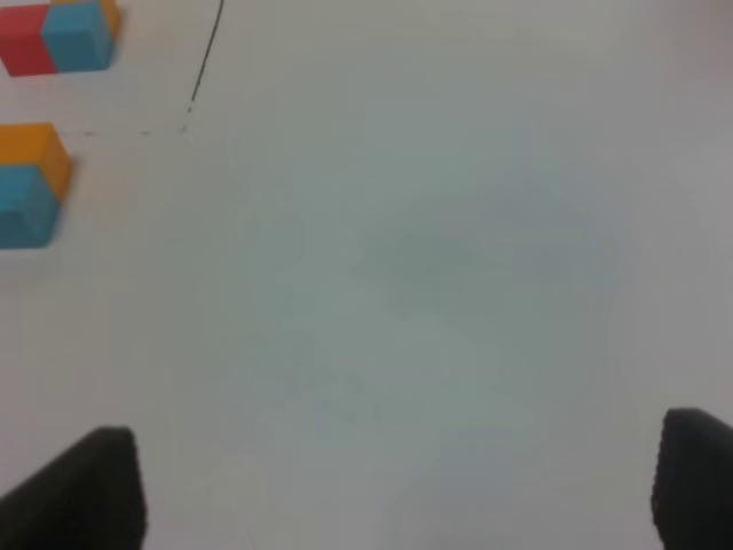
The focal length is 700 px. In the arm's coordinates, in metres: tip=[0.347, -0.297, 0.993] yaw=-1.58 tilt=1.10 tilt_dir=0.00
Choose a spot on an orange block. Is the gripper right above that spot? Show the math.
Orange block: at (26, 143)
Where the gripper would land: below the image
Error right in the image: about -0.202 m
Error up in the image: about 0.284 m
Image right, in the arm's axes = (cos(yaw), sin(yaw)) = (cos(-1.58), sin(-1.58)) = (-0.009, -1.000)
Image up, in the arm's axes = (-sin(yaw), cos(yaw)) = (1.000, -0.009)
Move = error right * image right + error up * image up = -0.202 * (-0.009, -1.000) + 0.284 * (1.000, -0.009) = (0.286, 0.199) m
Target = tip + move = (0.347, -0.297) + (0.286, 0.199) = (0.633, -0.098) m
Length of the move = sqrt(0.286^2 + 0.199^2) = 0.348 m
Lined up (within 0.02 m)? 0.348 >= 0.02, so no
